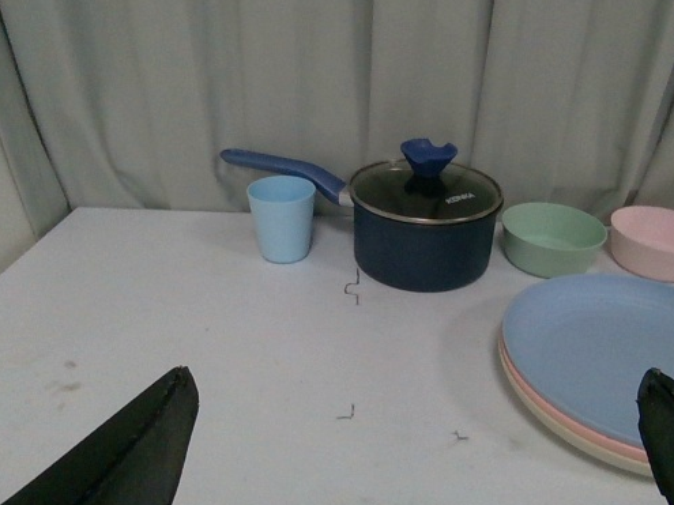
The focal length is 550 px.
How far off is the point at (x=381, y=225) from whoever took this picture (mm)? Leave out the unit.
557

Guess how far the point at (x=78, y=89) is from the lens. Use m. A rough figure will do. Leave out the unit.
0.64

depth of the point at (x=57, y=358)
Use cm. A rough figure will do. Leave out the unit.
50

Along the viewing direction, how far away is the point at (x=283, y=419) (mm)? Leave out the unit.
431

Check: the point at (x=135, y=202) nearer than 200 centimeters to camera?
yes

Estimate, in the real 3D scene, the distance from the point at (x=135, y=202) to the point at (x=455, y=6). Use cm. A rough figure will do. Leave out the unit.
48

